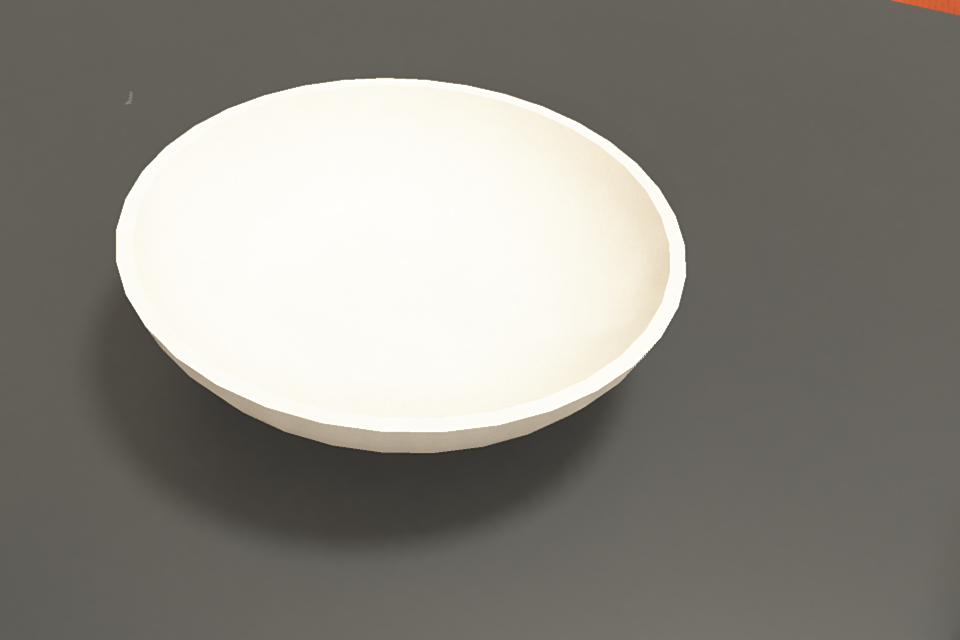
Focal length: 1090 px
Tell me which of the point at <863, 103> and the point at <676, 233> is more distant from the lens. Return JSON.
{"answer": "point at <863, 103>"}
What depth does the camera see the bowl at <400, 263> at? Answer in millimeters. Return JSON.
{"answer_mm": 241}
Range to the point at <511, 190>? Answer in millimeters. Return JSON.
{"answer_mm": 252}
